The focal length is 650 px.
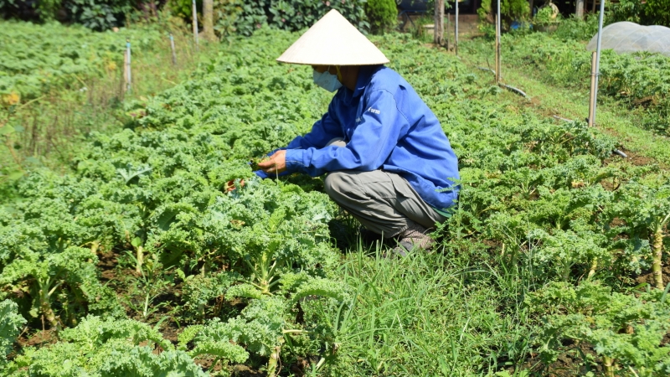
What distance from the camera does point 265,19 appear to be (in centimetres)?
1725

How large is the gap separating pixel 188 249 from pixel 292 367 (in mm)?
1045

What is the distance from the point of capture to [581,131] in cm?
618

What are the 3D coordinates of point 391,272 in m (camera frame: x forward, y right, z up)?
(4.06, 0.35, -0.52)

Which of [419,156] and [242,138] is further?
[242,138]

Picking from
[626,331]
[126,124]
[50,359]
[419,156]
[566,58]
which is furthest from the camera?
[566,58]

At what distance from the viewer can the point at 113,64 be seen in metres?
10.8

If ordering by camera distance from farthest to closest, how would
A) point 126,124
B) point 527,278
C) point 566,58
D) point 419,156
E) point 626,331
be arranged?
point 566,58 > point 126,124 > point 419,156 > point 527,278 > point 626,331

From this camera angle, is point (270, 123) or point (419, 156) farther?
point (270, 123)

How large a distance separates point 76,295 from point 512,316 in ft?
7.89

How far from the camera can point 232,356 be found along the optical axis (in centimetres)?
270

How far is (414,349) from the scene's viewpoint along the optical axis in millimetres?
3377

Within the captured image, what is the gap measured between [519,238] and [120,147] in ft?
12.6

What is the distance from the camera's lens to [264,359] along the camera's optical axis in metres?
3.30

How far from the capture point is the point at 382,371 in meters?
3.30

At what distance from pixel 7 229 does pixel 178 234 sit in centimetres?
102

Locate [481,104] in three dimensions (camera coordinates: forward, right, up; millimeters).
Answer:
(8477, 1912, 1095)

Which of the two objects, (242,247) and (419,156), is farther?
(419,156)

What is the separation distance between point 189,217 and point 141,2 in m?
15.1

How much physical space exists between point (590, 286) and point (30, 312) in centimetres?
280

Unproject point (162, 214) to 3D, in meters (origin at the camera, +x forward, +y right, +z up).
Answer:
(4.00, -1.06, -0.16)

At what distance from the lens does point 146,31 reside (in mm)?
15578

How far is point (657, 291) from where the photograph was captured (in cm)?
303
